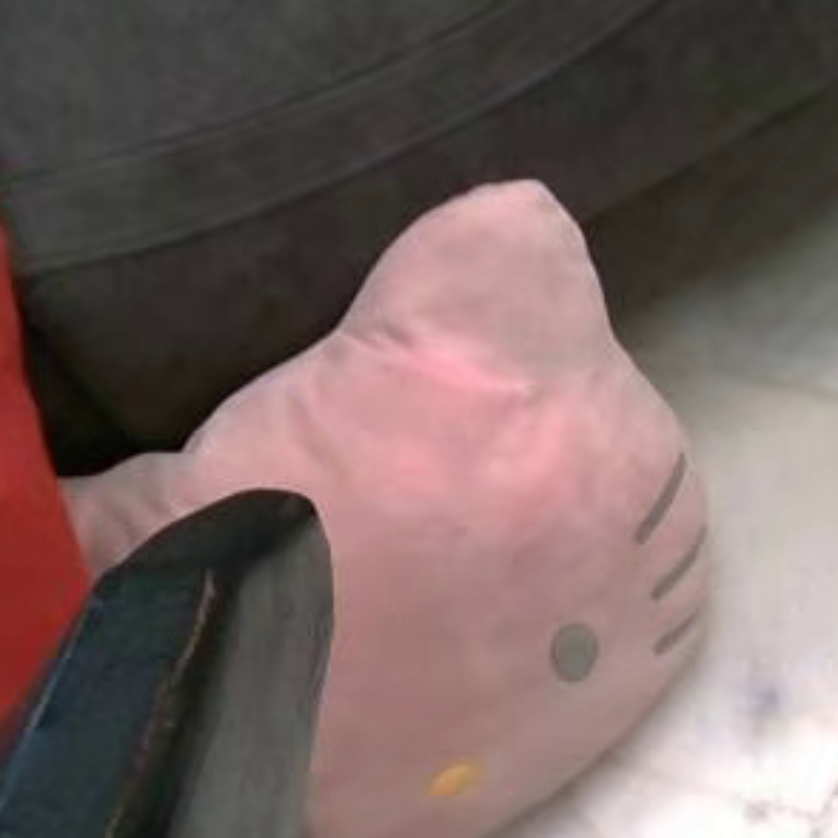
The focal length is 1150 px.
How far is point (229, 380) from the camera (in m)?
0.609
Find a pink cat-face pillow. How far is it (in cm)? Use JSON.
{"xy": [454, 537], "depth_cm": 59.5}
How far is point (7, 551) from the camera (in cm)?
38.6
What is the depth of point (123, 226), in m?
0.525
